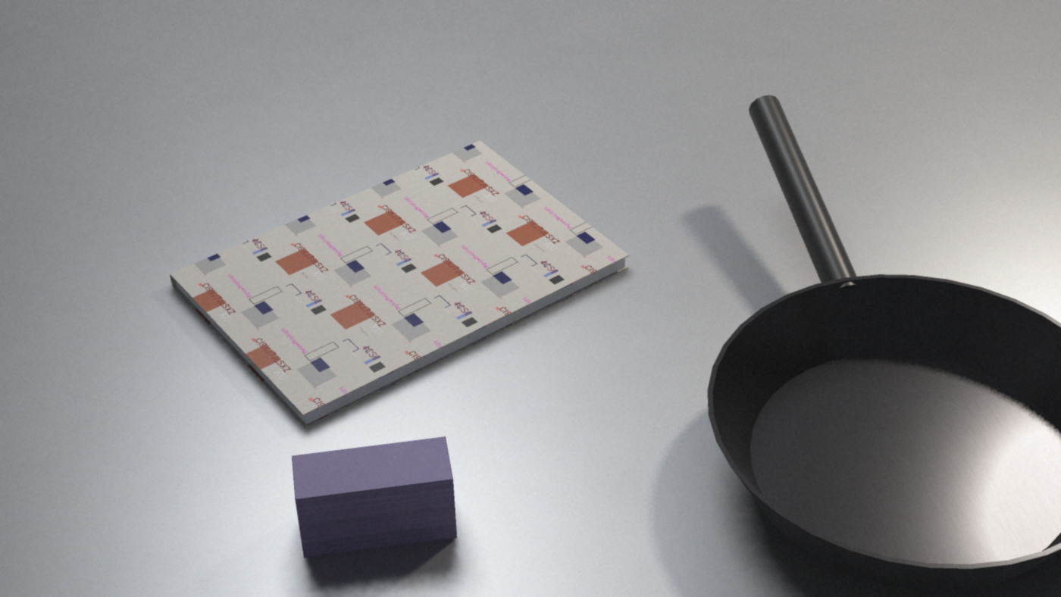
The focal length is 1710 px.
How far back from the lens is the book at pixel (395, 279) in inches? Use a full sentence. The camera sees the book at pixel (395, 279) at a depth of 43.9 in.
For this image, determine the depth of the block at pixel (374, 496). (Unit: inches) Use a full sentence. The block at pixel (374, 496) has a depth from the camera of 36.4 in.
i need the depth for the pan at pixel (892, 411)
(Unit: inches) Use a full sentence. The distance from the camera to the pan at pixel (892, 411) comes out to 40.2 in.
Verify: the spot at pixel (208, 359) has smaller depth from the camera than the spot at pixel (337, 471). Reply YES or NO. NO
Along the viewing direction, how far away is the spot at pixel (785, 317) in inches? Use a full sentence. As far as I can tell, the spot at pixel (785, 317) is 41.0 in from the camera.
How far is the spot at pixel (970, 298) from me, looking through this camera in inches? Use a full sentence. The z-distance from the camera to the spot at pixel (970, 298) is 41.2 in.
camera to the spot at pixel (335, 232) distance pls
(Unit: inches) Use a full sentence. Looking through the camera, the spot at pixel (335, 232) is about 45.5 in away.
